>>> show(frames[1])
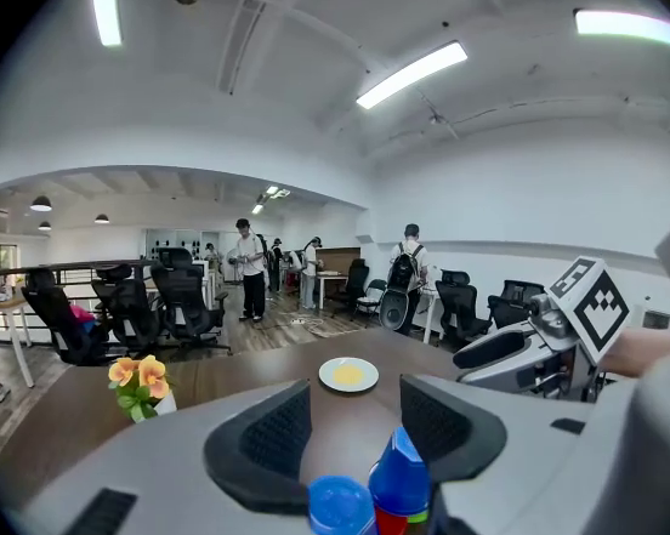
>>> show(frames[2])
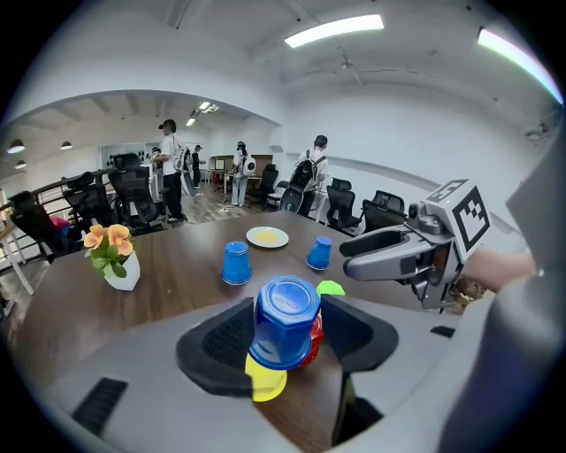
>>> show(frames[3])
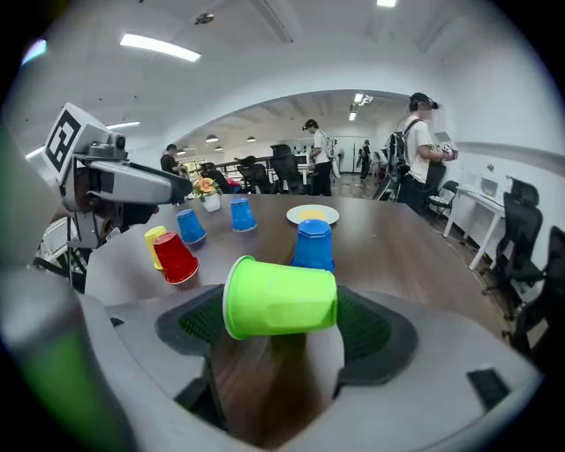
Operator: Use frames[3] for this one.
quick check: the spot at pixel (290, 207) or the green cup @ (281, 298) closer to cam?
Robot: green cup @ (281, 298)
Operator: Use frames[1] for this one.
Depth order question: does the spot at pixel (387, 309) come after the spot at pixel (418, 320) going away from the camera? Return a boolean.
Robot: false
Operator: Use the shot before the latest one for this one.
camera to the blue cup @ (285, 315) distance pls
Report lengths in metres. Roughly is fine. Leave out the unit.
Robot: 0.1
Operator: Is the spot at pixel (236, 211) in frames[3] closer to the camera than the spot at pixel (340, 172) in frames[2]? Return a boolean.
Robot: true
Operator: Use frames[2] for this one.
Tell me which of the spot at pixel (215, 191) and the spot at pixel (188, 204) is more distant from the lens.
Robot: spot at pixel (215, 191)
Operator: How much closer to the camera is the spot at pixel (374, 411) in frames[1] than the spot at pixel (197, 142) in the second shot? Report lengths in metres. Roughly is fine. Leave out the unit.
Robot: 3.8
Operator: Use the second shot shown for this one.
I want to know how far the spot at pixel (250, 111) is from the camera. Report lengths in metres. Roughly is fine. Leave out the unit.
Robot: 2.0
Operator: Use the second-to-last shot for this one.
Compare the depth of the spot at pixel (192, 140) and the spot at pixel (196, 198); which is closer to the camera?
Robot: spot at pixel (196, 198)
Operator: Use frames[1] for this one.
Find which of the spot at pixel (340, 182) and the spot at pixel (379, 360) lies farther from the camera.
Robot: spot at pixel (340, 182)
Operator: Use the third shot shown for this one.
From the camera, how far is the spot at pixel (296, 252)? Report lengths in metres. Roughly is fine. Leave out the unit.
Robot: 0.2
